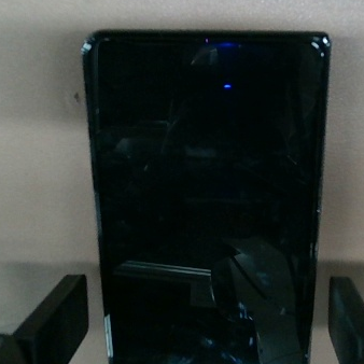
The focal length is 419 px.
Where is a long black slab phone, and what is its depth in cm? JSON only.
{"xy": [207, 200], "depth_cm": 12.8}
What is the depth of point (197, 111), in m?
0.120
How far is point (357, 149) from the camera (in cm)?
13.3
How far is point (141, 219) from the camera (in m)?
0.130
